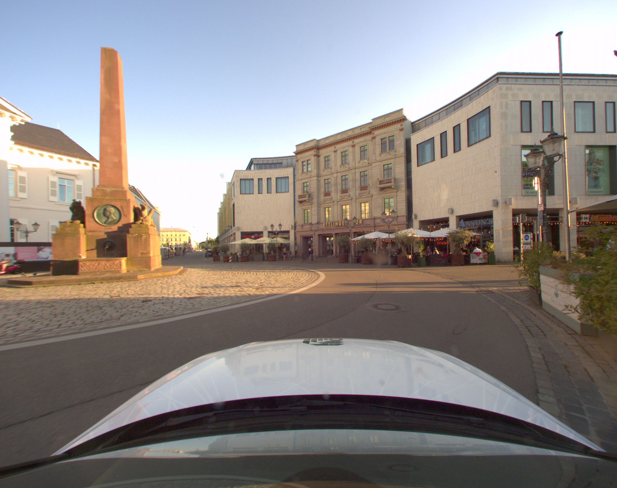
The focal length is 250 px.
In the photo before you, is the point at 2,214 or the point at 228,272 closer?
the point at 228,272

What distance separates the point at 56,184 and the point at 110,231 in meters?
28.2

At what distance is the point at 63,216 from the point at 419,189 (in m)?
42.4

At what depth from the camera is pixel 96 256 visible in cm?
1226

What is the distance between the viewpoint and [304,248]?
126ft

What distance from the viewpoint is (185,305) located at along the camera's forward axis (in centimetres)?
647

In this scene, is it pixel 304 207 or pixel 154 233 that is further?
pixel 304 207

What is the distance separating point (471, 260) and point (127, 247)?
21.1 m

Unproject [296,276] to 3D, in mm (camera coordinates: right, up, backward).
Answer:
(-564, -1609, -12267)

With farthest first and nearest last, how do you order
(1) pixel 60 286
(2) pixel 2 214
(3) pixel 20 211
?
1. (3) pixel 20 211
2. (2) pixel 2 214
3. (1) pixel 60 286

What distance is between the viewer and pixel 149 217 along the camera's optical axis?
45.2ft

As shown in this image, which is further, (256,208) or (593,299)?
(256,208)

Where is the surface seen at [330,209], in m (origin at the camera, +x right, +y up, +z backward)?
(3.30, 5.06, -36.03)

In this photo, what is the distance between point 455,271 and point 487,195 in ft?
35.4

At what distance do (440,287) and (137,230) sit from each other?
13.9 metres

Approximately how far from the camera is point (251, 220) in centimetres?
4028

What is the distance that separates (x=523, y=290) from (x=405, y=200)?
22348mm

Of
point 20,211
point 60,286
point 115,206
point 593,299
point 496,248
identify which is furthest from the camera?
point 20,211

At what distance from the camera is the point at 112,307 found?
6.35 m

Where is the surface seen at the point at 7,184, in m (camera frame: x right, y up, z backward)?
(-28.61, 5.60, -24.88)

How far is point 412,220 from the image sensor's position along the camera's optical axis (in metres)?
28.0

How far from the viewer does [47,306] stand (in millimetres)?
6679

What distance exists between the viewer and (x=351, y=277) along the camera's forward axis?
1142cm
